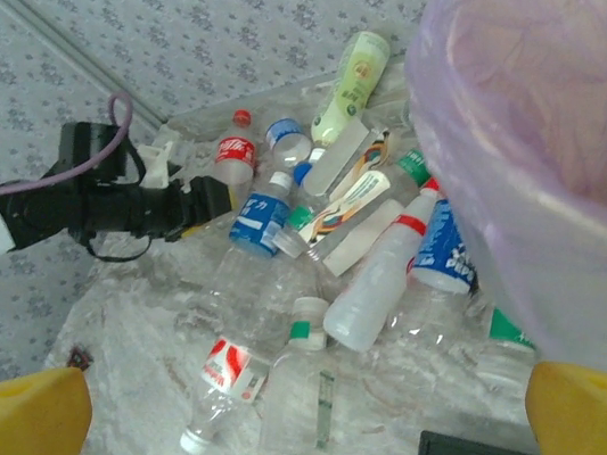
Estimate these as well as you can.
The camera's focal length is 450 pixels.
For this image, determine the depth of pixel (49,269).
About 848 mm.
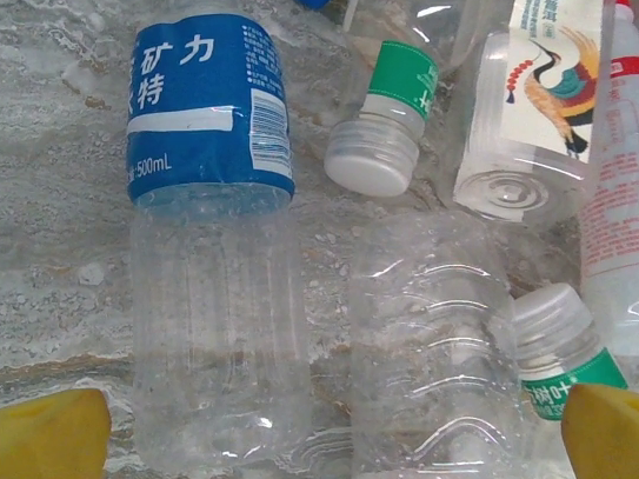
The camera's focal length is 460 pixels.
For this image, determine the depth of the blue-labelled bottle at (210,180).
About 164 mm.
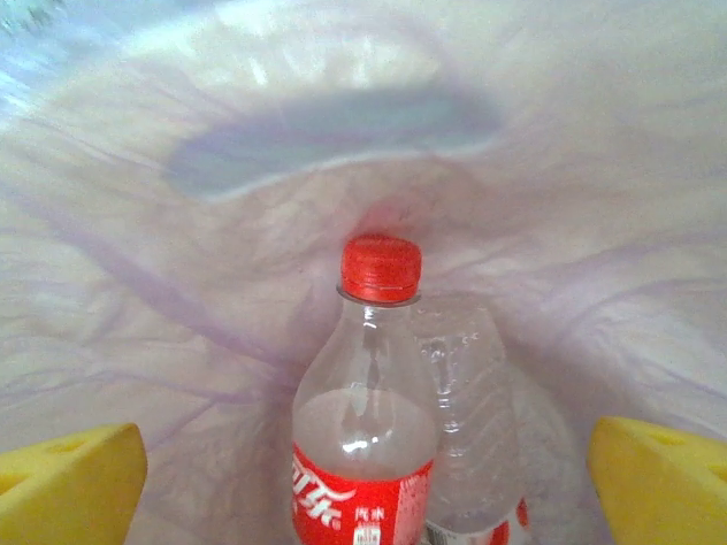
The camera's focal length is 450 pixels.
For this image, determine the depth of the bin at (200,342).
About 182 mm.
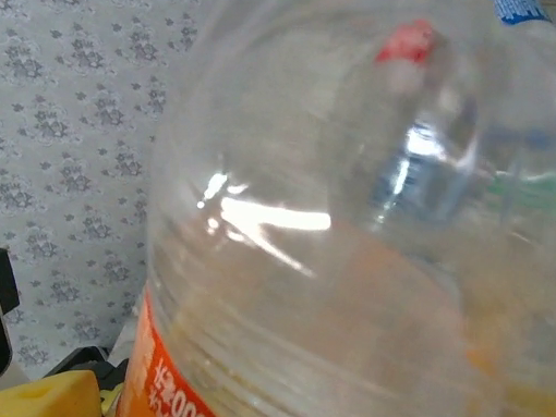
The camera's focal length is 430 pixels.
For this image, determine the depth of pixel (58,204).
About 636 mm.
